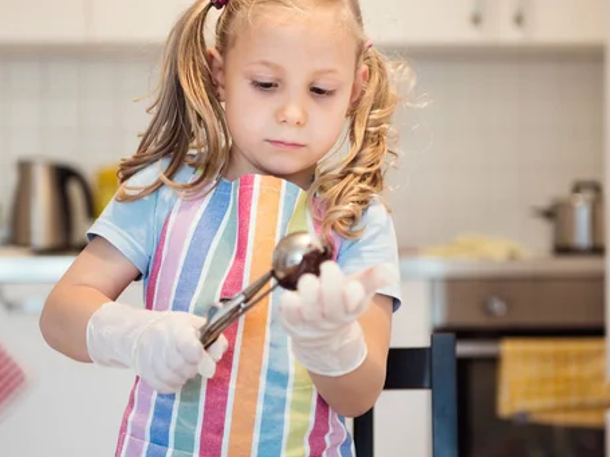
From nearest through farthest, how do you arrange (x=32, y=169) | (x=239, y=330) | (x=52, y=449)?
(x=239, y=330) → (x=52, y=449) → (x=32, y=169)

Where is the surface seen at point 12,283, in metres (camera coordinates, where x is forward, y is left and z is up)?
(2.12, 0.63, -0.12)

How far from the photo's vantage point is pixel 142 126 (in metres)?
2.64

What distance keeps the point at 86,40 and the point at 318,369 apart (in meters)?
1.82

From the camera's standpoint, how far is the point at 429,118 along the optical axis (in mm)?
2691

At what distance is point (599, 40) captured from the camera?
8.00 feet

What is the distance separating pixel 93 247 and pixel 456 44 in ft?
5.75

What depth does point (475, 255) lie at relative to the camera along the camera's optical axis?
2.29 metres

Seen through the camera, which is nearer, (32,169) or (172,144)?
(172,144)

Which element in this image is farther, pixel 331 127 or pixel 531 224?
pixel 531 224

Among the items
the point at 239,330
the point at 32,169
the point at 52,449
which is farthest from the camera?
the point at 32,169

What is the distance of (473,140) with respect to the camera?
272 cm

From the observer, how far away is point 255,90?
2.64ft

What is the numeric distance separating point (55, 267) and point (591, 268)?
47.2 inches

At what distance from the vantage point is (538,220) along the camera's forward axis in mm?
2714

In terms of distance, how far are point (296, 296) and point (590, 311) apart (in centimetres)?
178

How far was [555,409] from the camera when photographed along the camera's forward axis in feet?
7.20

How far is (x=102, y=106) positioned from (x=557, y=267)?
4.10ft

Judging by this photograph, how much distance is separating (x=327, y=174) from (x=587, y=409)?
155 cm

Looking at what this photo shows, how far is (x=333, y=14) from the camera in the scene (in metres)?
0.81

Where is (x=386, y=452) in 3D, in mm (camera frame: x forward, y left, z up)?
(2139, -177, -484)

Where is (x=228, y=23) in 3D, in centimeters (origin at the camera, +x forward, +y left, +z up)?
(84, 7, 17)
